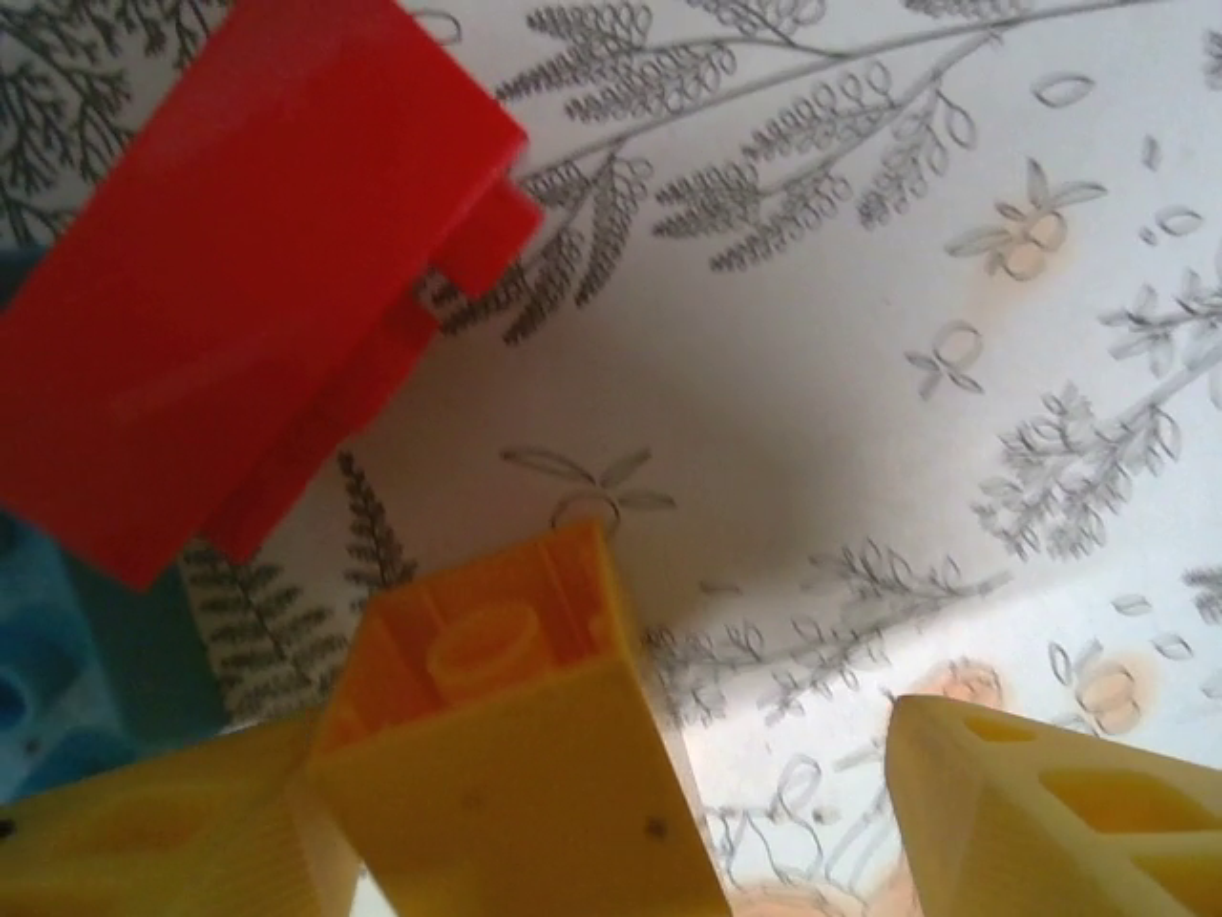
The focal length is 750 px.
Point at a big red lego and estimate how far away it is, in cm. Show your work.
Pixel: (230, 287)
Opposite edges: (52, 535), (441, 49)
Size in the image = sqrt((441 - 52)^2 + (535 - 49)^2) = 623 px
True size ≈ 4.7 cm
Depth = focal length * true size / size in the image = 750 * 4.7 / 623 = 5.7 cm
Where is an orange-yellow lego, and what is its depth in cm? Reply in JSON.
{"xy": [501, 736], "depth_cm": 6.8}
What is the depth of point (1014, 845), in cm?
6.5
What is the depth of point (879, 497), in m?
0.100
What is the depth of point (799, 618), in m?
0.105
